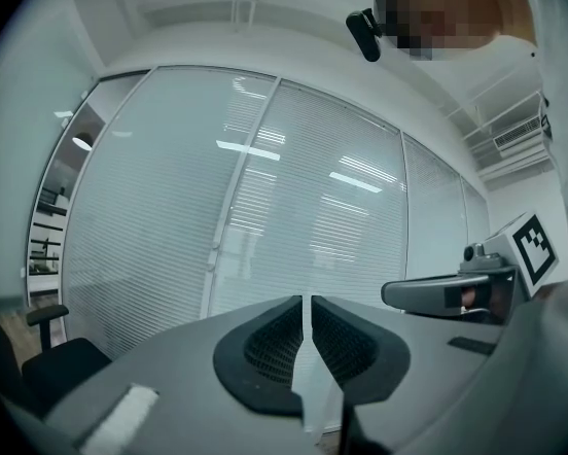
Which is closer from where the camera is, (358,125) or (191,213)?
(191,213)

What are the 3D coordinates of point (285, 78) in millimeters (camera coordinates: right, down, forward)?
(-23, -1074, 860)

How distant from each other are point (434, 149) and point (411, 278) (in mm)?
1374

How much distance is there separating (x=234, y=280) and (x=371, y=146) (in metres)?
1.174

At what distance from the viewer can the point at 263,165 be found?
0.761 meters

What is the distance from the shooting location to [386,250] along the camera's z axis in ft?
2.645

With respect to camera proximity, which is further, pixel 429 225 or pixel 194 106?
pixel 429 225

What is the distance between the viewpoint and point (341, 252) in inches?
30.01

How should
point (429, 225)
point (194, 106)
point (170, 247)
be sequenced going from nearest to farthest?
1. point (170, 247)
2. point (194, 106)
3. point (429, 225)

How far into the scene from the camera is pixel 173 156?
2.291ft

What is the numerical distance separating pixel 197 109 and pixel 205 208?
0.634 metres

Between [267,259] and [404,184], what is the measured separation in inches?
42.12

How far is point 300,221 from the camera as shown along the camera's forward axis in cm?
75.2

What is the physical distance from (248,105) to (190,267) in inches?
37.00

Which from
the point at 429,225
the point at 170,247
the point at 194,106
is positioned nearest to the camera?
the point at 170,247

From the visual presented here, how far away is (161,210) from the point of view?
663 millimetres

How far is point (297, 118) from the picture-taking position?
83.2 centimetres

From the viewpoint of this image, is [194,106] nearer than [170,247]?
No

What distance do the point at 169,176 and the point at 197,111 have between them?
0.433 meters

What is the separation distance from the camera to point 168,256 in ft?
2.116

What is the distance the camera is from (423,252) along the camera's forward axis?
33.55 inches

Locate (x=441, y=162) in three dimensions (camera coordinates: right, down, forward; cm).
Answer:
(163.5, -68.6, 105.8)

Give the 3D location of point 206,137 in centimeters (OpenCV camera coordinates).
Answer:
(-43.0, -47.6, 73.4)
